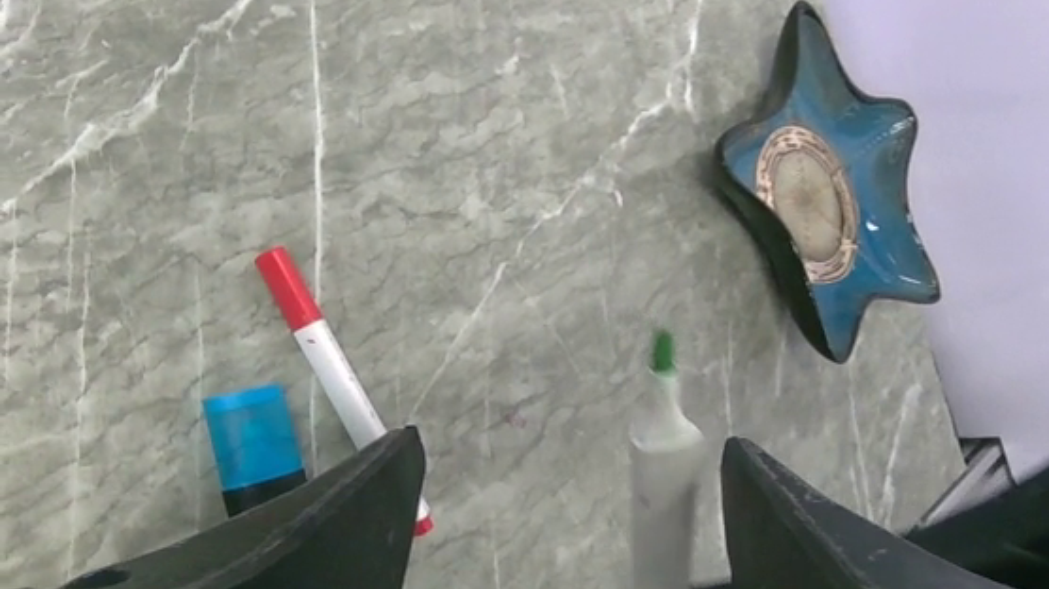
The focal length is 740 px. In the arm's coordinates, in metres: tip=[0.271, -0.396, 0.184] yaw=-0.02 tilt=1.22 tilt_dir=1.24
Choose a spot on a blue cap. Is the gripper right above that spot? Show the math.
Blue cap: at (253, 442)
Going straight down, the gripper lands at: (572, 451)
Gap right in the picture ≈ -0.024 m
Gap up in the picture ≈ 0.012 m
Picture right, in the arm's axes = (cos(yaw), sin(yaw)) = (cos(-0.02), sin(-0.02)) = (1.000, -0.020)
Picture up, in the arm's axes = (-sin(yaw), cos(yaw)) = (0.020, 1.000)
Move = gap right × picture right + gap up × picture up = -0.024 × (1.000, -0.020) + 0.012 × (0.020, 1.000) = (-0.024, 0.012) m
Goal = tip + move = (0.271, -0.396) + (-0.024, 0.012) = (0.247, -0.384) m
Distance to move = √((-0.024)² + 0.012²) = 0.027 m
Lined up (within 0.02 m)? 0.027 ≥ 0.02, so no
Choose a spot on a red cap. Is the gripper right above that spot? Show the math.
Red cap: at (287, 284)
Going straight down, the gripper lands at: (572, 451)
Gap right in the picture ≈ -0.017 m
Gap up in the picture ≈ 0.072 m
Picture right, in the arm's axes = (cos(yaw), sin(yaw)) = (cos(-0.02), sin(-0.02)) = (1.000, -0.020)
Picture up, in the arm's axes = (-sin(yaw), cos(yaw)) = (0.020, 1.000)
Move = gap right × picture right + gap up × picture up = -0.017 × (1.000, -0.020) + 0.072 × (0.020, 1.000) = (-0.016, 0.072) m
Goal = tip + move = (0.271, -0.396) + (-0.016, 0.072) = (0.255, -0.324) m
Distance to move = √((-0.016)² + 0.072²) = 0.074 m
Lined up (within 0.02 m)? 0.074 ≥ 0.02, so no
